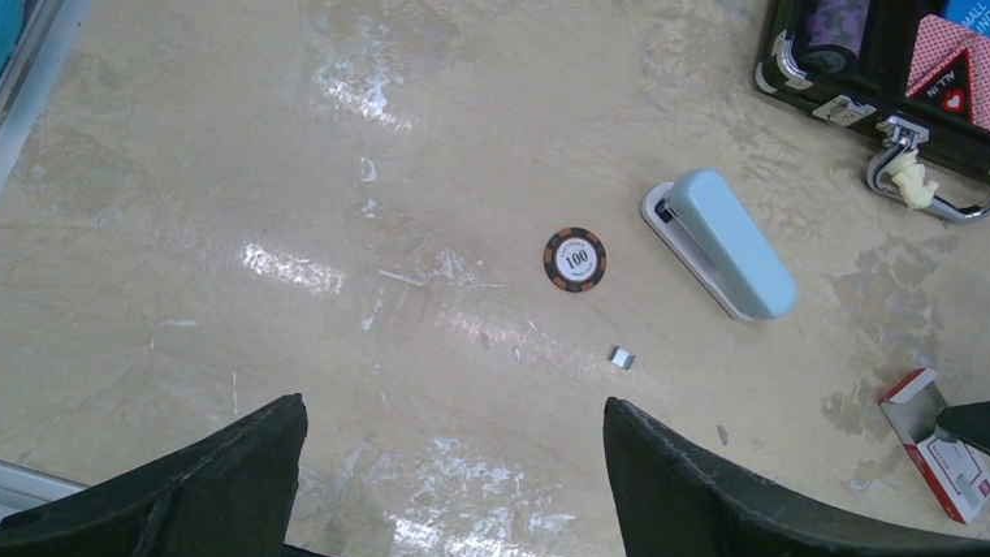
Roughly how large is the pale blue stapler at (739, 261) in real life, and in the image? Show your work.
Physical span ≈ 10.4 cm
Endpoints: (668, 182), (785, 312)
Span in the image = √((785 − 668)² + (312 − 182)²) = 175 px
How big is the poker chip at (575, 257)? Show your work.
Physical span ≈ 3.9 cm
Endpoints: (575, 228), (575, 292)
Span in the image = 292 − 228 = 64 px
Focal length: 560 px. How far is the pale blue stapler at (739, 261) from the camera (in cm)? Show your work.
Depth = focal length × physical span / span in the image = 560 × 10.4 / 175 = 33.3 cm
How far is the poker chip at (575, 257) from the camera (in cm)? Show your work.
Depth = focal length × physical span / span in the image = 560 × 3.9 / 64 = 34.1 cm
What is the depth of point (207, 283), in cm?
30.2
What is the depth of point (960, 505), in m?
0.38
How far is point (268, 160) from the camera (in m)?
0.31
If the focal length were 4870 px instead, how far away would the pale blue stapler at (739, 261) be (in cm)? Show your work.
Depth = focal length × physical span / span in the image = 4870 × 10.4 / 175 = 289.4 cm
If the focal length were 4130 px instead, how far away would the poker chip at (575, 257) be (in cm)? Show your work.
Depth = focal length × physical span / span in the image = 4130 × 3.9 / 64 = 251.7 cm
